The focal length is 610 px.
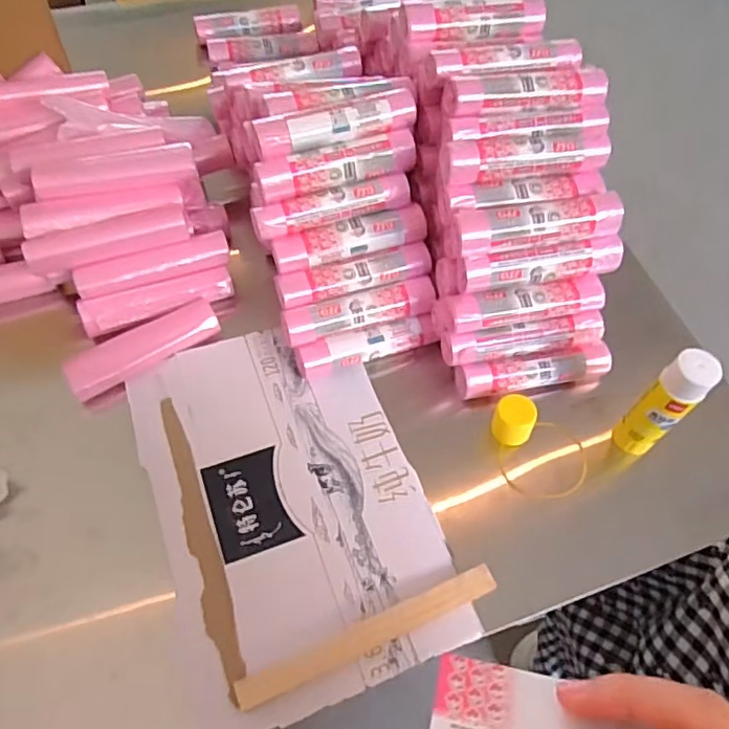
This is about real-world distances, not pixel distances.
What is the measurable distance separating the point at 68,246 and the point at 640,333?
0.48 m

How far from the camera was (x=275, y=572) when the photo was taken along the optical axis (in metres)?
0.41

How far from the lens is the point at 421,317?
49.1 centimetres

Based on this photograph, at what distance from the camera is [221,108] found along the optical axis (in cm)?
54.3

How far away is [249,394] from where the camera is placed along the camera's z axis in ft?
1.56

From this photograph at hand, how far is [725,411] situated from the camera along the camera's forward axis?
0.48m

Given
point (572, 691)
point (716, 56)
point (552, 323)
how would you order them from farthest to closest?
point (716, 56)
point (552, 323)
point (572, 691)

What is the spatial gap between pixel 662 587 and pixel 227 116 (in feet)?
1.78

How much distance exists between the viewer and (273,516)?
16.72 inches

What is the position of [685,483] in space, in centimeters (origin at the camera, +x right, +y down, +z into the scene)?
(24.1, 8.9, 45.5)

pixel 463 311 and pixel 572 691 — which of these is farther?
pixel 463 311

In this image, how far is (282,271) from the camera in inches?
18.13

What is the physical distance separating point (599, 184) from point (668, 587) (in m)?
0.31

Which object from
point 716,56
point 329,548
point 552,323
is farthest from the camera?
point 716,56

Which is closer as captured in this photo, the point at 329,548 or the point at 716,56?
the point at 329,548

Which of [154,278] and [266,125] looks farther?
[154,278]

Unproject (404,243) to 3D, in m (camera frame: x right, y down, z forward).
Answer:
(0.032, -0.096, 0.483)

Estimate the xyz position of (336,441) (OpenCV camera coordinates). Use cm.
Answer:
(-2.1, 5.8, 45.7)

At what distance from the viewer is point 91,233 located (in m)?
0.48

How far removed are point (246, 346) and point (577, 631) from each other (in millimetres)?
382

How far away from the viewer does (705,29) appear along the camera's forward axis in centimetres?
155.8

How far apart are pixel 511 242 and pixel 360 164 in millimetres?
128

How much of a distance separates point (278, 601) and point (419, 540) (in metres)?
0.10
